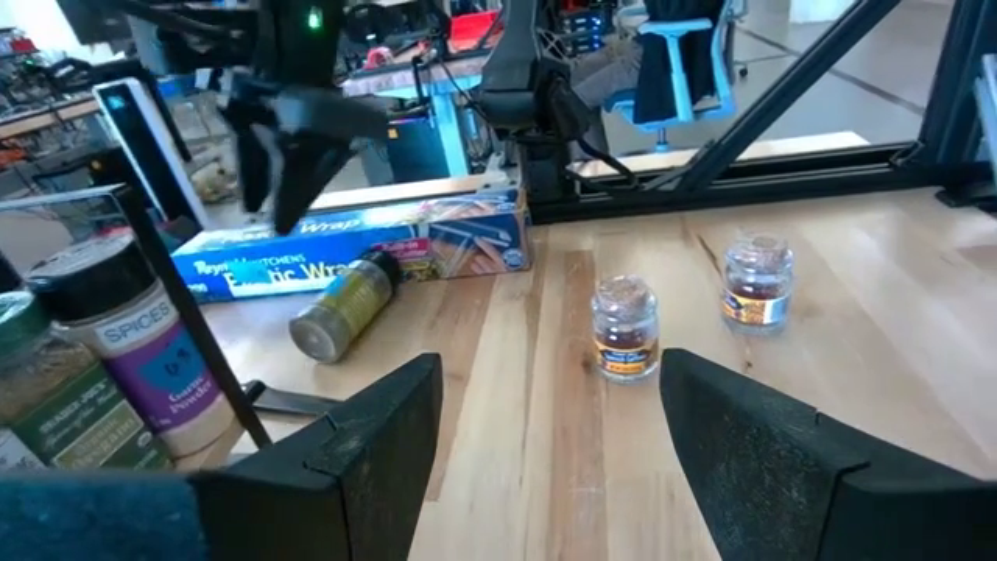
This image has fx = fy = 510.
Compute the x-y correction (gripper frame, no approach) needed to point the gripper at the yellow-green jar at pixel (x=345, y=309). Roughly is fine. Left: 13 cm, down: 10 cm
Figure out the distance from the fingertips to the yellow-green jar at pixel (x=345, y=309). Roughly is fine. Approx. 31 cm
